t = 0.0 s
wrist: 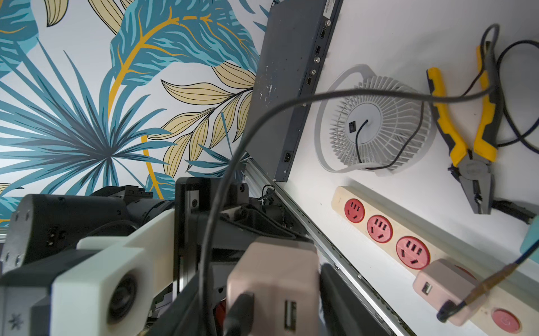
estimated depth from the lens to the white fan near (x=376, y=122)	25.5 cm
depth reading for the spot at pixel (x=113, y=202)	16.7 cm
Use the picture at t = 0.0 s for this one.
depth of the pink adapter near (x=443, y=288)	17.4 cm
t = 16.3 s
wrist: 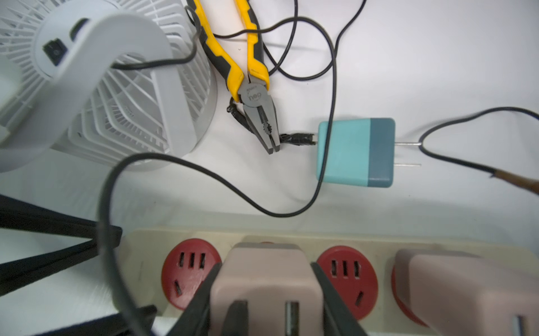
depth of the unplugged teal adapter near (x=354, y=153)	12.2 cm
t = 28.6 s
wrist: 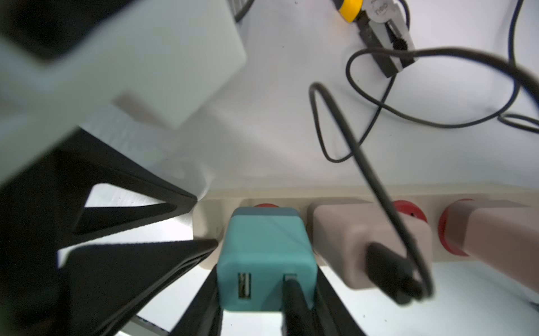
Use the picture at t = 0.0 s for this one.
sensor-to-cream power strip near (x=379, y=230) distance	27.6 cm
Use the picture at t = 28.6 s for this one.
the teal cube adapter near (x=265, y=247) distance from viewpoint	7.7 cm
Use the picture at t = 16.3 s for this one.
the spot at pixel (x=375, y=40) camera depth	17.9 cm
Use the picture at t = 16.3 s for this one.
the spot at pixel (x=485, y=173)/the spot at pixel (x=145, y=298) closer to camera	the spot at pixel (x=145, y=298)
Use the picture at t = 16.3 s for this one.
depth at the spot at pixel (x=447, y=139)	15.5 cm
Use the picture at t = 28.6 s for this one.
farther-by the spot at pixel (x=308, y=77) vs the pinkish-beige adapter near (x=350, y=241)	7.1 cm
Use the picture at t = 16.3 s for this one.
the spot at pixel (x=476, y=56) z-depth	17.1 cm
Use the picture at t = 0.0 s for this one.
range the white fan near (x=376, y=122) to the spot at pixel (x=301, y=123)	23.6 cm
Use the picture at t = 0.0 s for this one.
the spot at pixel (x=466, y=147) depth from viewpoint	21.2 cm
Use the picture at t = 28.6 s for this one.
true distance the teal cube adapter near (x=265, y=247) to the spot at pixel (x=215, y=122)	9.9 cm
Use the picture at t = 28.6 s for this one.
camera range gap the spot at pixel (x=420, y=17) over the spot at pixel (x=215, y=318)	6.7 cm
